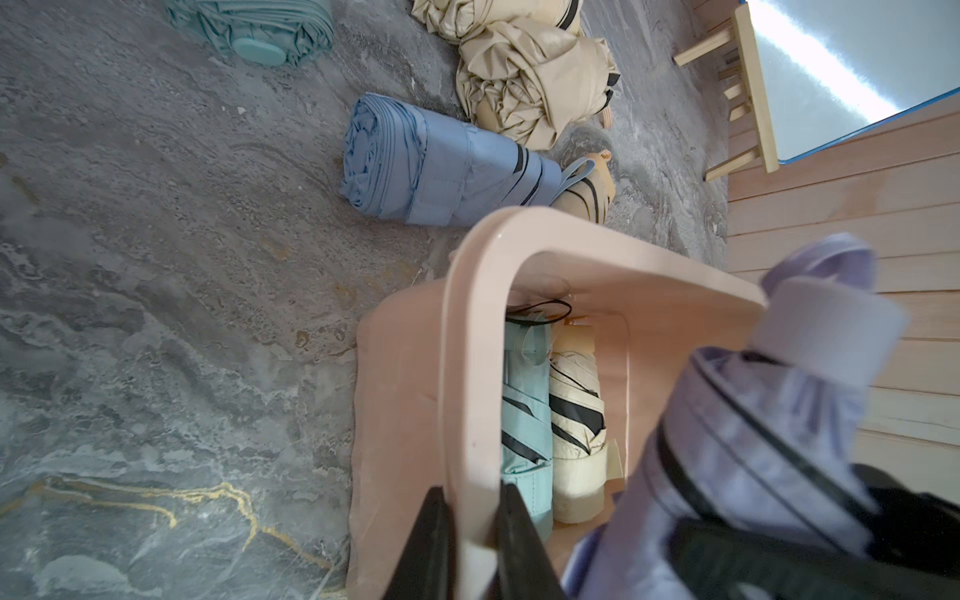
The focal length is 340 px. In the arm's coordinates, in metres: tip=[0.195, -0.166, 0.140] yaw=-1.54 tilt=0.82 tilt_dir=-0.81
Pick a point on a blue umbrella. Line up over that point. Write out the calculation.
Blue umbrella: at (441, 167)
Going straight down, the gripper lands at: (334, 407)
Offset right in the image ≈ 0.040 m
Offset up in the image ≈ 0.126 m
Image right, in the arm's axes = (cos(yaw), sin(yaw)) = (cos(-1.54), sin(-1.54)) = (0.031, -1.000)
Image up, in the arm's axes = (-sin(yaw), cos(yaw)) = (1.000, 0.031)
Move = offset right × image right + offset up × image up = 0.040 × (0.031, -1.000) + 0.126 × (1.000, 0.031) = (0.127, -0.036) m
Target = tip + move = (0.195, -0.166) + (0.127, -0.036) = (0.322, -0.202) m
Distance to move = √(0.127² + (-0.036)²) = 0.132 m
Lined up before the move (within 0.02 m)? 0.132 ≥ 0.02, so no
